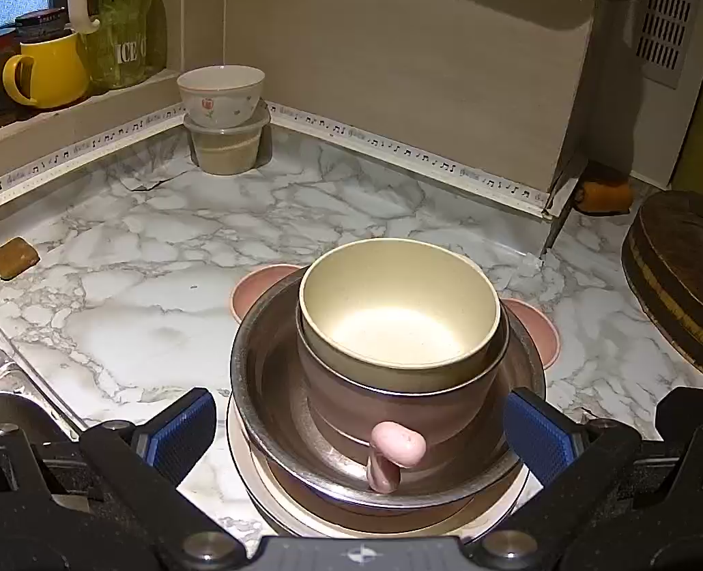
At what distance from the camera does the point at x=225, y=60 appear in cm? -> 66.5
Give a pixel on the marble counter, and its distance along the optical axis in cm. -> x=141, y=288, 45.0 cm
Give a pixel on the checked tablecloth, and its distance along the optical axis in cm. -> not found
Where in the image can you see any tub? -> x=223, y=93
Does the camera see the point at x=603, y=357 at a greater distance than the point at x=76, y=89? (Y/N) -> N
